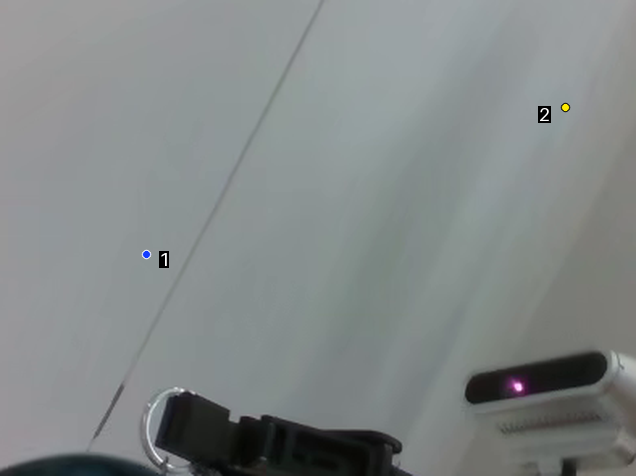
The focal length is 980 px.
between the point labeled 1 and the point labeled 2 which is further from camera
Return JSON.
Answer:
{"result": "point labeled 2"}
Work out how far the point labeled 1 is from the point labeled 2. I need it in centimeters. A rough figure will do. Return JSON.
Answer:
{"result_cm": 81}
